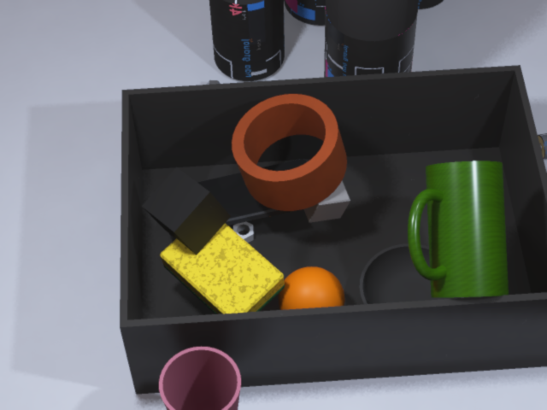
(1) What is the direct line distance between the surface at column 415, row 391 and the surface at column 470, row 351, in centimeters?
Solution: 6.3 cm
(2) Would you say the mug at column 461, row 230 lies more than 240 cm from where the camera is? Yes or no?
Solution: no
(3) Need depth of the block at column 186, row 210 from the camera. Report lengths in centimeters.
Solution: 107.2 cm
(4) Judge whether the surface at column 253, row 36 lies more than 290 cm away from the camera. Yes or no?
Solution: no
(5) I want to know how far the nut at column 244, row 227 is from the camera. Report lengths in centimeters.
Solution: 120.6 cm
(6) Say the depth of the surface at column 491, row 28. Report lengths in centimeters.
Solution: 136.6 cm
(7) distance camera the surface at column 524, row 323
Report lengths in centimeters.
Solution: 105.1 cm
